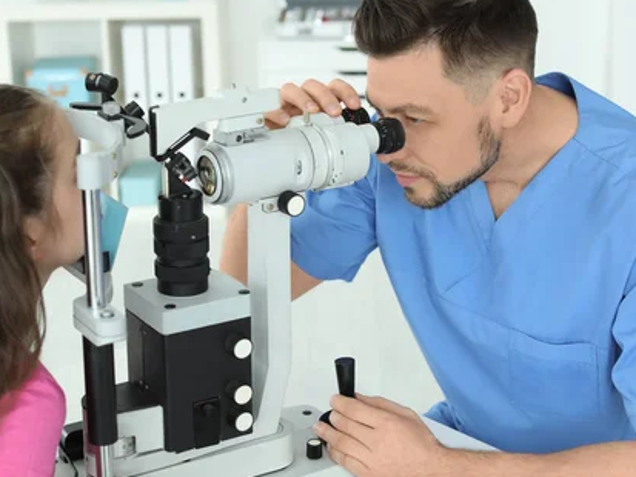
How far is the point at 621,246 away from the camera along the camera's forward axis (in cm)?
140

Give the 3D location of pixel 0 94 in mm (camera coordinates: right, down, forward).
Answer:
(-321, -145, 1129)

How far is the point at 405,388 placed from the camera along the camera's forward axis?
2.97 meters

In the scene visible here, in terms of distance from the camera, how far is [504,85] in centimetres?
152

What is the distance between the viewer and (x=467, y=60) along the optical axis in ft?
4.90

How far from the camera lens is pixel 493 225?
1.53 meters

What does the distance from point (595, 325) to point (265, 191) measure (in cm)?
53

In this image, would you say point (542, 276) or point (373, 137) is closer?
point (373, 137)

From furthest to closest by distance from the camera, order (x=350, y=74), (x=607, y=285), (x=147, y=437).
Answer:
1. (x=350, y=74)
2. (x=607, y=285)
3. (x=147, y=437)

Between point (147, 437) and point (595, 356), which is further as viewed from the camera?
point (595, 356)

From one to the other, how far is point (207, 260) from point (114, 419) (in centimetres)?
19

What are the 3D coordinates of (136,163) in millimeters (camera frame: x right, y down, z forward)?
(-714, -293, 4390)

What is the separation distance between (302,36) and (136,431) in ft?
9.72

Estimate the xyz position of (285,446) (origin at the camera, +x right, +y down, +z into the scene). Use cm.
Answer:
(-4, 23, 125)

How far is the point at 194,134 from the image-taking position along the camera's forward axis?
3.63ft

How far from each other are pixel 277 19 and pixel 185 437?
3.18 m

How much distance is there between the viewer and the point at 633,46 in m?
3.98

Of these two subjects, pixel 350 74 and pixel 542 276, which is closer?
pixel 542 276

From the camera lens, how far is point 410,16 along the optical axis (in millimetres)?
1480

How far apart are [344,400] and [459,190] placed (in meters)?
0.38

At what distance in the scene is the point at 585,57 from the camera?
4.20 metres

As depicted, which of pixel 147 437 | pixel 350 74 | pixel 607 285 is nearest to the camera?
pixel 147 437

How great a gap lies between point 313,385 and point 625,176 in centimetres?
166
